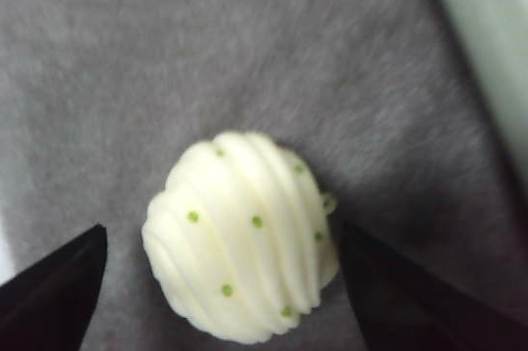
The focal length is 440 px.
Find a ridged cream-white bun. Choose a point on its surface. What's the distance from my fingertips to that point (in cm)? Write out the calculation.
Where the fingertips would meet: pixel (227, 238), depth ≈ 12.3 cm
Ridged cream-white bun: pixel (239, 232), depth ≈ 11.0 cm
Forward = object depth − fingertip depth = 11.0 − 12.3 = -1.3 cm
Right of the fingertips ≈ 0.3 cm
Down from the fingertips ≈ -0.5 cm
Distance = √(forward² + right² + down²) = √((-1.3)² + 0.3² + (-0.5)²) = 1.4 cm
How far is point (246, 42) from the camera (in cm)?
14.5
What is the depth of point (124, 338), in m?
0.133
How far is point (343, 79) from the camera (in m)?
0.144
